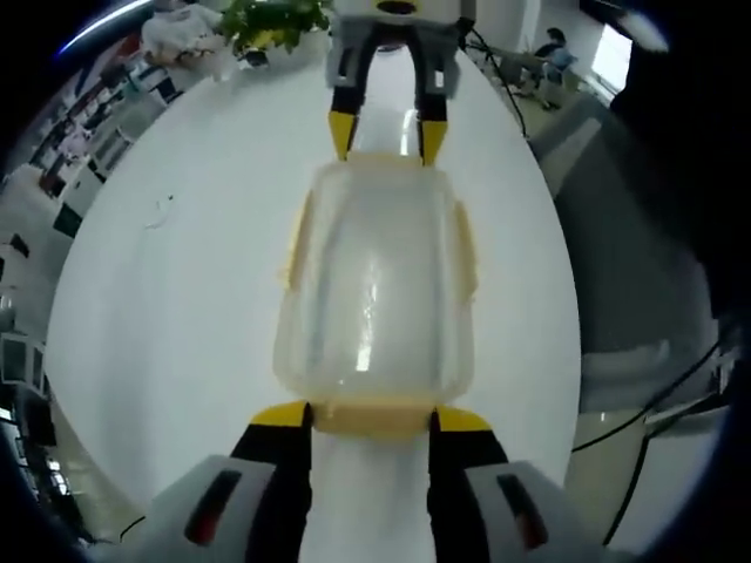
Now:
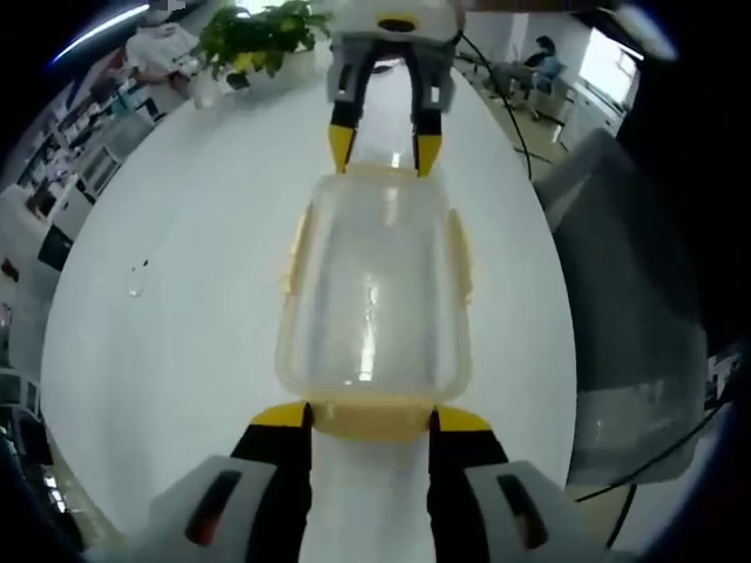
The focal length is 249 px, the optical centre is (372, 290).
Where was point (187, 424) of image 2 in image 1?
[192, 326]
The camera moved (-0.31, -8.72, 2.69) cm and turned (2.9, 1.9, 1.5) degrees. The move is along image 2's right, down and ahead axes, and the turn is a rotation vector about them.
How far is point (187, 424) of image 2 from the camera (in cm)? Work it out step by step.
Same point in image 1: (192, 326)
Lens distortion: too large to triangulate
Estimated depth ~ 18.0 cm
